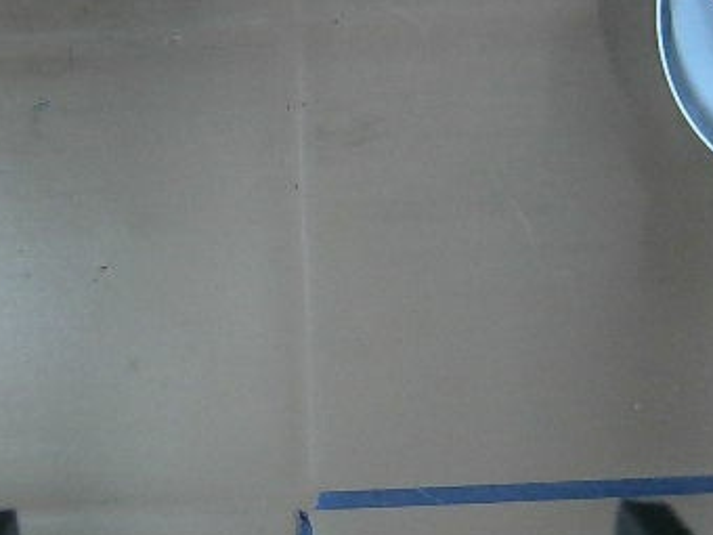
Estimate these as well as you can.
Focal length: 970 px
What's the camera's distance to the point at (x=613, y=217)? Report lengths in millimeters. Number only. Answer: 474
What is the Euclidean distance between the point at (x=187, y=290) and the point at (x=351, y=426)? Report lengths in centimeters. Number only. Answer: 10.6
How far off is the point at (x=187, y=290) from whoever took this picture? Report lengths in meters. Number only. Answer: 0.462
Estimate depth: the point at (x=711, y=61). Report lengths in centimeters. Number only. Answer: 45.1
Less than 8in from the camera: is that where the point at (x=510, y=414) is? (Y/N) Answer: N
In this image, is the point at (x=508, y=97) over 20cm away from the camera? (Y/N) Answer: Y
